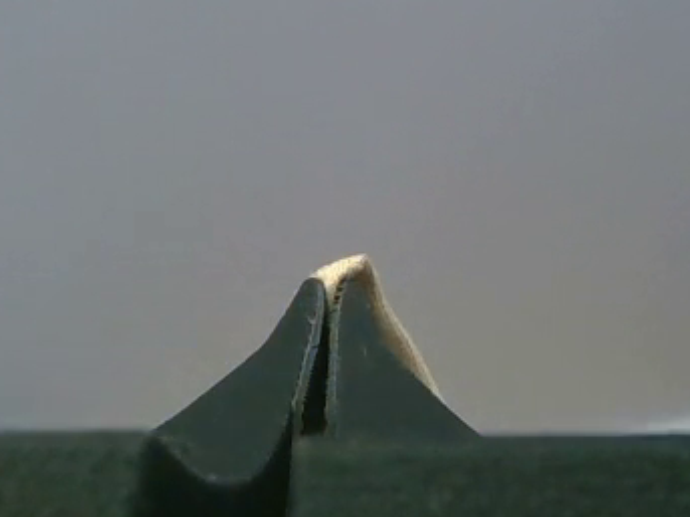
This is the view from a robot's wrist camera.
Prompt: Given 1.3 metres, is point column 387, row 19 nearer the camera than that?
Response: yes

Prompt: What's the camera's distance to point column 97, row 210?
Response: ~66.7 centimetres

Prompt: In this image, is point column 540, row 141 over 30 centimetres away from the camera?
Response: yes

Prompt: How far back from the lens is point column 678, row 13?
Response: ~53.7 centimetres

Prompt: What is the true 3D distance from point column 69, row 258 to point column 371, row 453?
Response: ~71.1 centimetres

